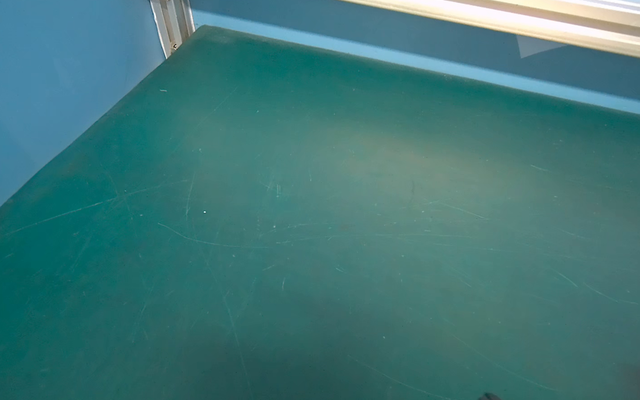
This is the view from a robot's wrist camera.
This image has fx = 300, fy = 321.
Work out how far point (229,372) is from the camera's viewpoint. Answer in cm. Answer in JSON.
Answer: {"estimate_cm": 14.4}
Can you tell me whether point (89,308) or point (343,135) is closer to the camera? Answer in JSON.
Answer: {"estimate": "point (89,308)"}
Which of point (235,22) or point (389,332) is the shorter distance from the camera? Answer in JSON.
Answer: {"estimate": "point (389,332)"}
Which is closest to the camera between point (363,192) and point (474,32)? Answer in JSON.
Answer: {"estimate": "point (363,192)"}
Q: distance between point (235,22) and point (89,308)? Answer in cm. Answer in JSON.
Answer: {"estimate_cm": 32.7}
